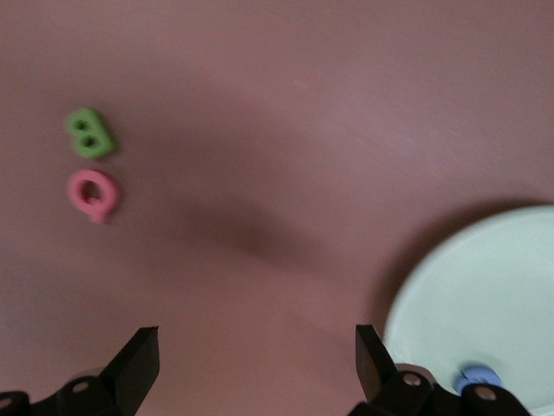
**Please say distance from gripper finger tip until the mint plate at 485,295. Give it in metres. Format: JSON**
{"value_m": 0.181}

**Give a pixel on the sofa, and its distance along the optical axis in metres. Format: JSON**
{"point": null, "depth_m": null}

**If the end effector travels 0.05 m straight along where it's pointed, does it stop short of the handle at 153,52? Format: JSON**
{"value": null}

